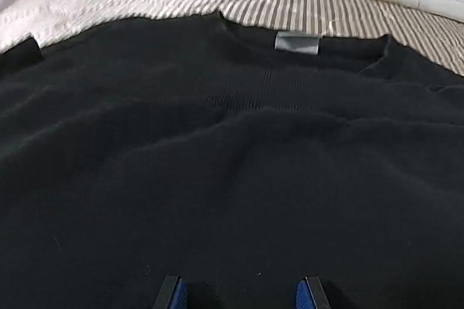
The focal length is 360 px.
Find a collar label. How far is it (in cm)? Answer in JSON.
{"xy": [296, 43], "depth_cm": 26.2}
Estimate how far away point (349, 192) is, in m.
0.160
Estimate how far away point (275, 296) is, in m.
0.129
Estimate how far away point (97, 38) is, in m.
0.269
